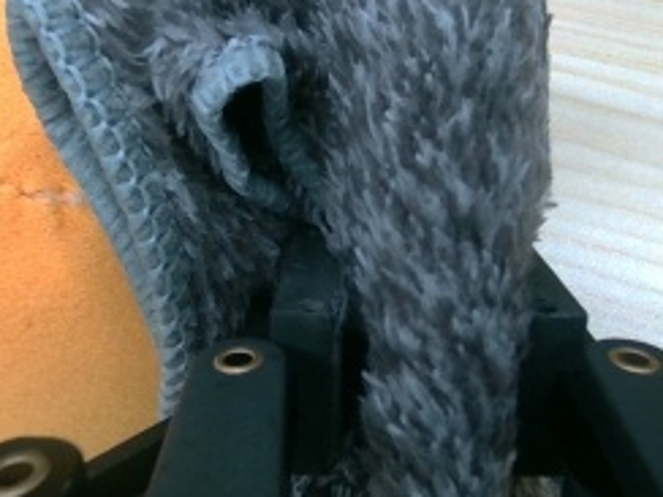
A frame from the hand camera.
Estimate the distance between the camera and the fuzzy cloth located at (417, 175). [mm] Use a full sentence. The distance from the camera to the fuzzy cloth located at (417, 175) comes out to 69 mm.
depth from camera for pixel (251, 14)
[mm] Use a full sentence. The photo places pixel (251, 14) at a depth of 93 mm.
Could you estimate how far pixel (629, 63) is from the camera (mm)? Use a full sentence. The distance from the camera to pixel (629, 63) comes out to 196 mm.
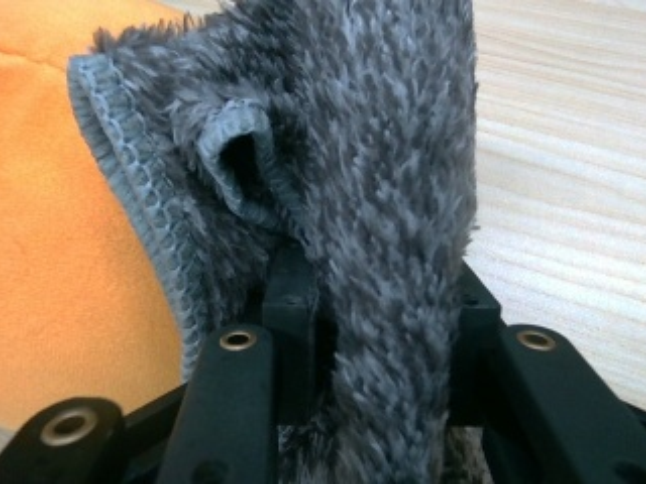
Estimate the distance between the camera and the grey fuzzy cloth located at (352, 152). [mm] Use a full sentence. The distance from the camera to the grey fuzzy cloth located at (352, 152) comes out to 70 mm.
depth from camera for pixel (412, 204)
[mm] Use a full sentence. The photo places pixel (412, 204) at a depth of 68 mm.
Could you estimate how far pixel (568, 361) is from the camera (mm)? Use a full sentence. The distance from the camera to pixel (568, 361) comes out to 65 mm.
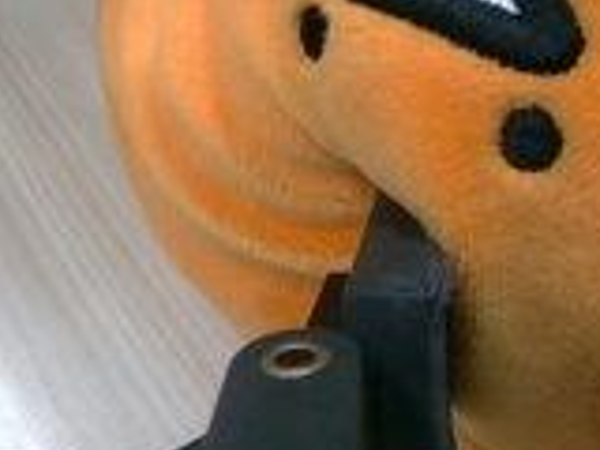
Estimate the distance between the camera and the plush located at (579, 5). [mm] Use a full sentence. The distance from the camera to the plush located at (579, 5) comes out to 69 mm.
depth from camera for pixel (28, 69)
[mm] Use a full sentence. The photo places pixel (28, 69) at a depth of 219 mm.
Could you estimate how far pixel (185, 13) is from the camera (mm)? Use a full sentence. The distance from the camera to pixel (185, 13) comes out to 113 mm.
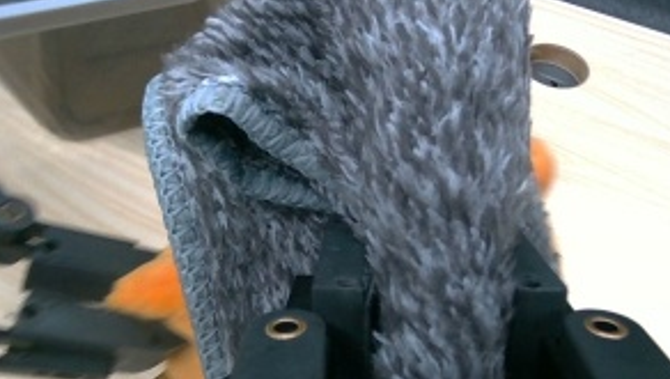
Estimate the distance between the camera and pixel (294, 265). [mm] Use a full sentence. The distance from the camera to pixel (294, 265) comes out to 98 mm.
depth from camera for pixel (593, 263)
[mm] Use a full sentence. The photo places pixel (593, 263) at a depth of 258 mm.
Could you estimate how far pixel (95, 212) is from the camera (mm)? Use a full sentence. The distance from the camera to pixel (95, 212) comes out to 286 mm.
